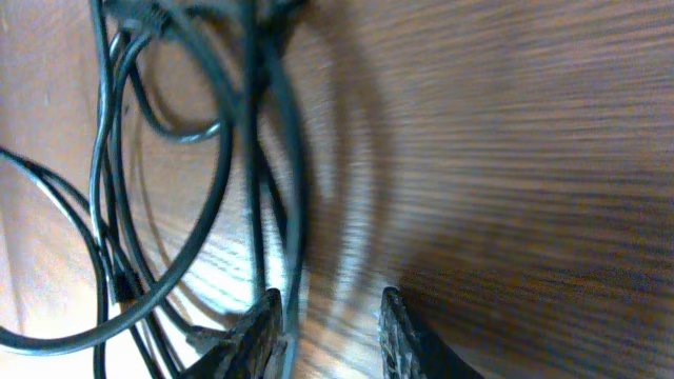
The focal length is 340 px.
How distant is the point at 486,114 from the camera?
0.076 metres

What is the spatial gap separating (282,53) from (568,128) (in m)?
0.088

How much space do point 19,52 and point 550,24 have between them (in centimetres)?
56.0

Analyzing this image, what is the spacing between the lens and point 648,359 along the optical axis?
6.3cm

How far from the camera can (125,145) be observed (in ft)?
0.718

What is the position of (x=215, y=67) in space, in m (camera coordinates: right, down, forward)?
(-0.045, -0.046, 0.130)

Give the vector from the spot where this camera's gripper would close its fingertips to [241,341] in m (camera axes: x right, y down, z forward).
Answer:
(-0.017, -0.006, -0.031)

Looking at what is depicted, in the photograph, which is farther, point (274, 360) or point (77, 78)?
point (77, 78)

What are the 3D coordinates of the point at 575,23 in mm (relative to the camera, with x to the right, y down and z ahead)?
(46, -31, 64)

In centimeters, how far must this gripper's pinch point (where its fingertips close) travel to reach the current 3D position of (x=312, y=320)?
3.1

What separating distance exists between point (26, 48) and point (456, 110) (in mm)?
498

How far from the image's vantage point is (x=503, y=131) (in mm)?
74

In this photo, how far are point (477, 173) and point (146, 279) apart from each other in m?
0.211

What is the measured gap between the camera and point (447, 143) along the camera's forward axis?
0.083m

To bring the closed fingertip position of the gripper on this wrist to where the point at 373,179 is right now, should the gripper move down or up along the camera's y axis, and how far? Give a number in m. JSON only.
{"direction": "up", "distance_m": 0.037}

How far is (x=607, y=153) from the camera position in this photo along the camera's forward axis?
63 mm

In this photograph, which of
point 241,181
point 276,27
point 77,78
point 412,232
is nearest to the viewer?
point 412,232

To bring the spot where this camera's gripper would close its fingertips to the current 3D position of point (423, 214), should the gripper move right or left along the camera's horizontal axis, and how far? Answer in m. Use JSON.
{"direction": "right", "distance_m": 0.023}

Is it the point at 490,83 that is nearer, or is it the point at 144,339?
the point at 490,83

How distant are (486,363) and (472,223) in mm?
35

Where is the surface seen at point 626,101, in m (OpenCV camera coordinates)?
(0.052, -0.016, 0.061)

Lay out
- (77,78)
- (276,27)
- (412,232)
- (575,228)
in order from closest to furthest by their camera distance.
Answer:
1. (575,228)
2. (412,232)
3. (276,27)
4. (77,78)

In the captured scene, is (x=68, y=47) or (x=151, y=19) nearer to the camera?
(x=151, y=19)

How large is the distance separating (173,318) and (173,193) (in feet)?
0.230

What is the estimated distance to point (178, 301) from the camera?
192 mm

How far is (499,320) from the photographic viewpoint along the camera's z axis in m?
0.079

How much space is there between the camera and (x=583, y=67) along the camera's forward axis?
0.064 m
